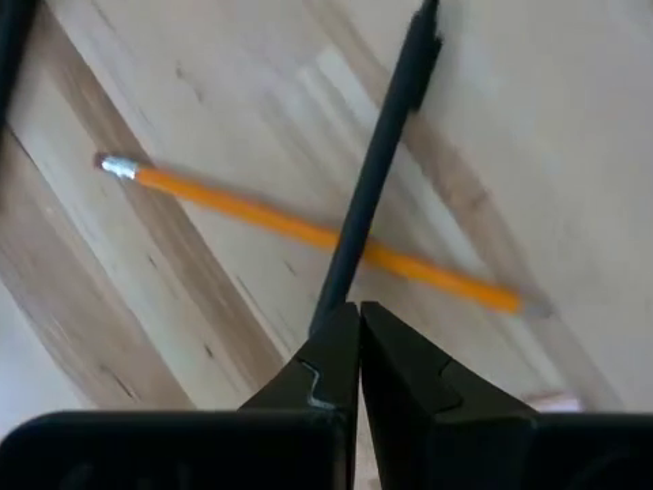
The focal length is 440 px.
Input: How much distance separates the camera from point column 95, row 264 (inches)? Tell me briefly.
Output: Point column 95, row 264 lies at roughly 7 inches from the camera.
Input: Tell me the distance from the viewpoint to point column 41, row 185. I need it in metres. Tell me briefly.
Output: The estimated depth of point column 41, row 185 from the camera is 0.19 metres.
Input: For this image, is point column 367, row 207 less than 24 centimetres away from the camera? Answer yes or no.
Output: Yes
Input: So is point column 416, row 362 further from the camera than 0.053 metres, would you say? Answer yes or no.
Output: Yes
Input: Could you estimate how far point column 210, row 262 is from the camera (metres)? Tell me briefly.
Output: Relative to the camera, point column 210, row 262 sits at a depth of 0.18 metres.
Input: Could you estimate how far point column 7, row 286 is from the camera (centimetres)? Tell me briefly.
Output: From where the picture was taken, point column 7, row 286 is about 19 centimetres away.
